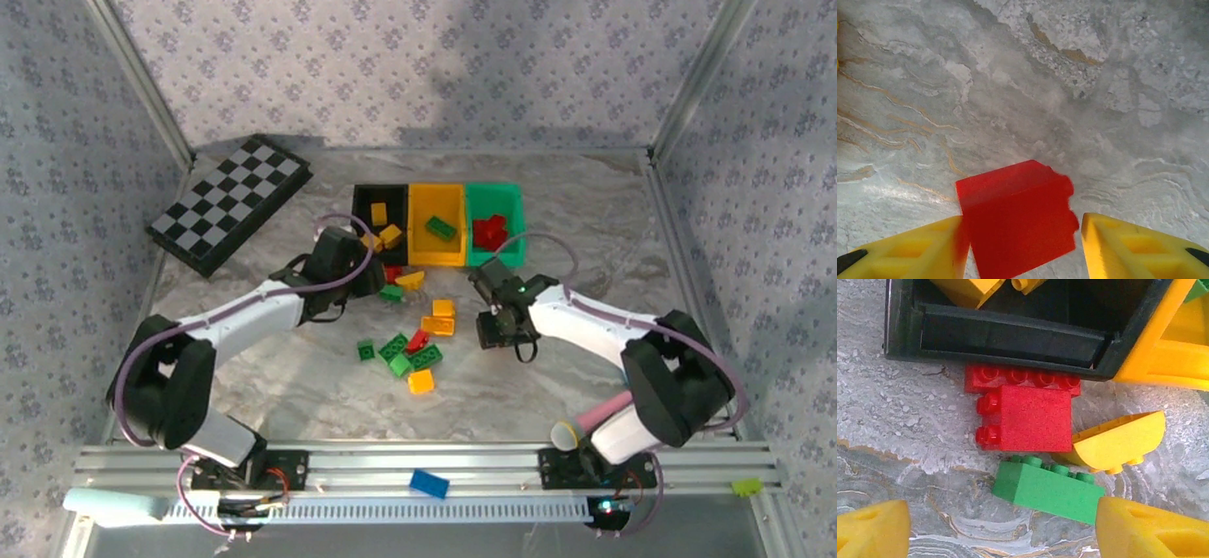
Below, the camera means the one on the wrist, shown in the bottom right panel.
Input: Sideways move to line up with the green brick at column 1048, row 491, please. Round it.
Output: Right: 0.02 meters.
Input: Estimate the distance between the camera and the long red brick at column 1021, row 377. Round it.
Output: 0.17 meters.
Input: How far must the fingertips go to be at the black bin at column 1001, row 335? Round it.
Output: 0.08 meters.
